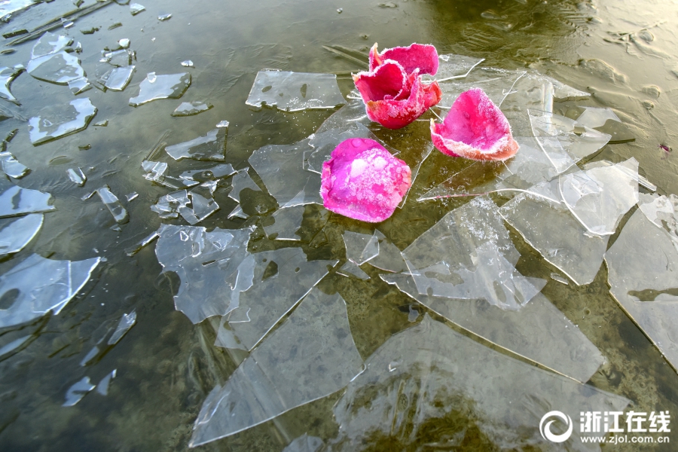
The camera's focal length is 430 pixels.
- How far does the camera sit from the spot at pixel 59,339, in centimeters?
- 21.3 centimeters.
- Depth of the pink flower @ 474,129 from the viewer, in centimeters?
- 26.8 centimeters.
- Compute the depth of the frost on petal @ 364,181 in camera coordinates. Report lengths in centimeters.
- 24.0 centimeters.
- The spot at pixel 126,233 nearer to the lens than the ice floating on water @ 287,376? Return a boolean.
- False
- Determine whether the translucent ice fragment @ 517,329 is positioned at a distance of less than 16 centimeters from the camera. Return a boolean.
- False
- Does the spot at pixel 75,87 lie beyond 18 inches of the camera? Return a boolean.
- False
